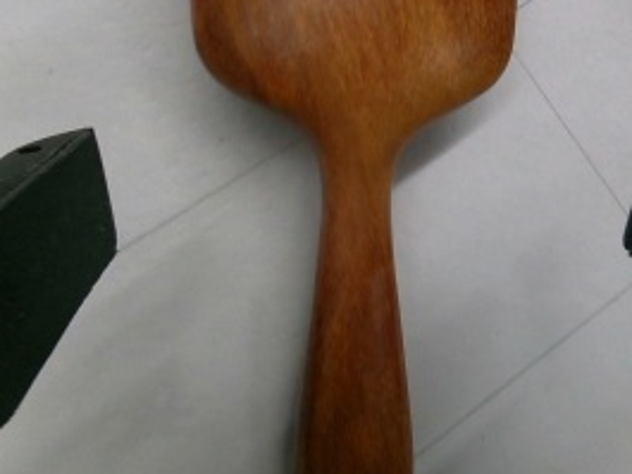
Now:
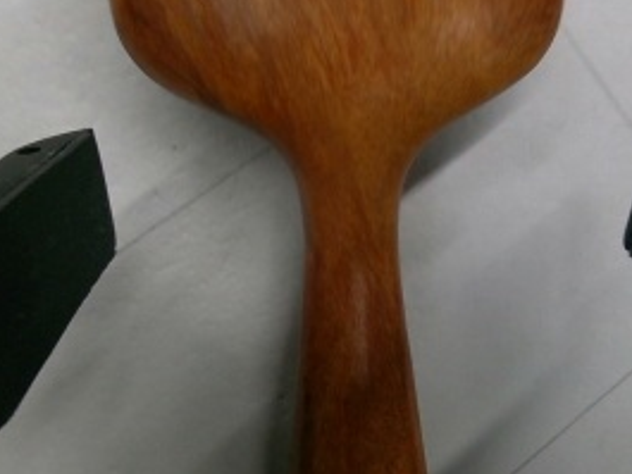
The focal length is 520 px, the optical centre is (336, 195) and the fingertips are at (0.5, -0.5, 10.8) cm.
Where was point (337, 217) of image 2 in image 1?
[347, 183]
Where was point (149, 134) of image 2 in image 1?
[202, 128]
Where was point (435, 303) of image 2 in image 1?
[421, 301]
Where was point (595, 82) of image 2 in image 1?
[545, 105]
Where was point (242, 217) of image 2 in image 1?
[272, 196]
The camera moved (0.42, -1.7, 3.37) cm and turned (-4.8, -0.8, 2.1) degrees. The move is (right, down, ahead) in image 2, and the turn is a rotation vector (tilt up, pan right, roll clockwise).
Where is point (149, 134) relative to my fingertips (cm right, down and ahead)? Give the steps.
In image 1: (202, 128)
Lens distortion: small
Without the rotation = (202, 128) rotated by (4.8, 0.8, -2.1) degrees = (205, 88)
Shift in x = 205 - 149 = 56 px
Pixels from centre = 205 - 336 = -131 px
Depth = (focal length * move right - pixels from centre * move ahead) / shift = (520 * 0.42 - (-131) * 3.37) / 56 = (218.4 - (-441.47)) / 56 = 659.87 / 56 = 11.8 cm
Right of the camera = (x - centre x) * depth / focal length = (149 - 336) * 11.8 / 520 = -4.2 cm
Down from the camera = (y - centre y) * depth / focal length = (134 - 195) * 11.8 / 520 = -1.4 cm
From the fingertips = (right, down, depth) - fingertips = (-4.2, -1.4, 11.8) - (0.5, -0.5, 10.8) = (-4.7, -0.9, 1.0) cm
Between the fingers? maybe
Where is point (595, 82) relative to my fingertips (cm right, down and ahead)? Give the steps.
In image 1: (545, 105)
Lens distortion: small
Without the rotation = (545, 105) rotated by (4.8, 0.8, -2.1) degrees = (553, 51)
Shift in x = 553 - 595 = -42 px
Pixels from centre = 553 - 336 = 217 px
Depth = (focal length * move right - pixels from centre * move ahead) / shift = (520 * 0.42 - 217 * 3.37) / (-42) = (218.4 - 731.29) / (-42) = -512.89 / (-42) = 12.2 cm
Right of the camera = (x - centre x) * depth / focal length = (595 - 336) * 12.2 / 520 = 6.1 cm
Down from the camera = (y - centre y) * depth / focal length = (82 - 195) * 12.2 / 520 = -2.7 cm
From the fingertips = (right, down, depth) - fingertips = (6.1, -2.7, 12.2) - (0.5, -0.5, 10.8) = (5.6, -2.2, 1.4) cm
Between the fingers? no
